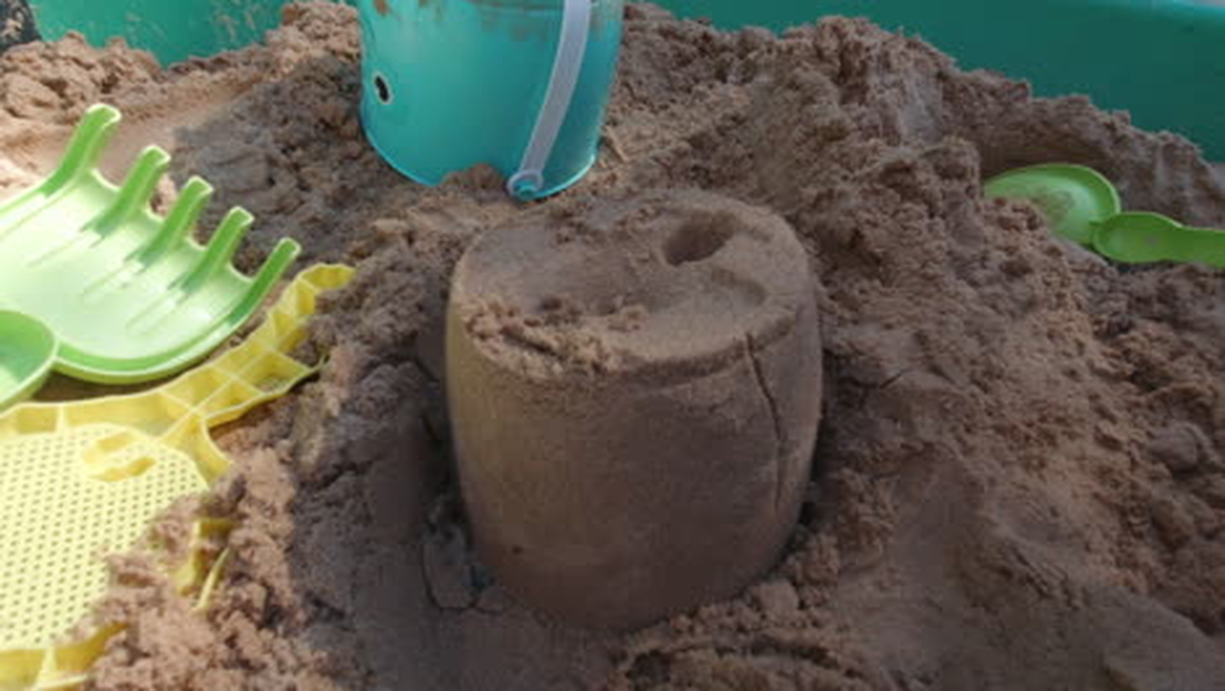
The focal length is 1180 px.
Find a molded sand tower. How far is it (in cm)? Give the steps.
Location: (637, 401)
Opposite edges: (595, 626), (674, 197)
Size in the image = sqrt((674 - 595)^2 + (626 - 197)^2) = 436 px
Real size ≈ 17.0 cm
Depth = focal length * real size / size in the image = 1180 * 17.0 / 436 = 46.0 cm
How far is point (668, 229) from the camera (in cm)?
48.9
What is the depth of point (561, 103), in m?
0.633
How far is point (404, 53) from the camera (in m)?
0.645
